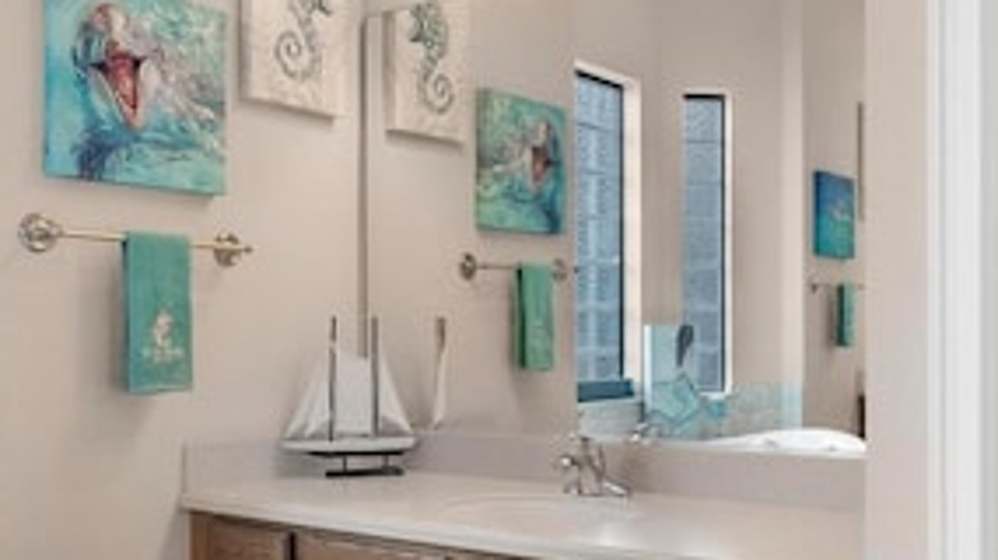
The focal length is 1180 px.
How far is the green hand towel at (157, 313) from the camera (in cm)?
246.3
